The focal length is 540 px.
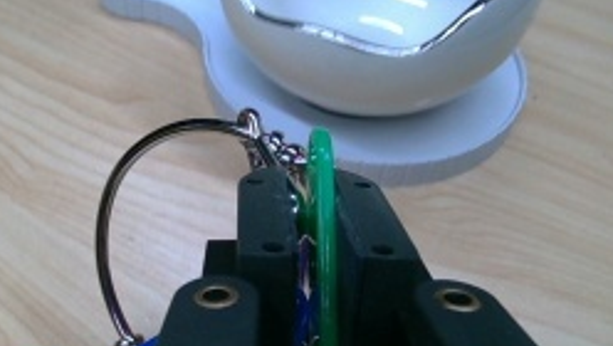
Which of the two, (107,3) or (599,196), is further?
(107,3)

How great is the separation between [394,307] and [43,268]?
0.171m

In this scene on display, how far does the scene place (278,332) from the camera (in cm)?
7.8

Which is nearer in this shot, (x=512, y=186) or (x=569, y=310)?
(x=569, y=310)

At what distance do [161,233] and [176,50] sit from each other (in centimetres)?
12.5

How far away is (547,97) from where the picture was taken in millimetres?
300

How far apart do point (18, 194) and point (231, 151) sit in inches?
3.79

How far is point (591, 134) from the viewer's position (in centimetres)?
28.4

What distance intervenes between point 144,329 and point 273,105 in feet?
0.392

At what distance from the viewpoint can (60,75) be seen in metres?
0.278

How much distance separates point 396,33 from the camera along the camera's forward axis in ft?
0.870

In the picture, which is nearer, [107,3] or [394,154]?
[394,154]

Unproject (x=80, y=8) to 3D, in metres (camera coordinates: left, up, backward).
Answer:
(0.138, 0.101, -0.320)

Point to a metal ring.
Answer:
[144, 206]

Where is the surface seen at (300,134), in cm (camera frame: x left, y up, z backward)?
(0.3, 1.7, -24.5)

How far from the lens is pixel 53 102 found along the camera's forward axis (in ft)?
0.868

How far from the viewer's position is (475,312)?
0.230 ft

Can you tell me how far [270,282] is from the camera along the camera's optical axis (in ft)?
0.253
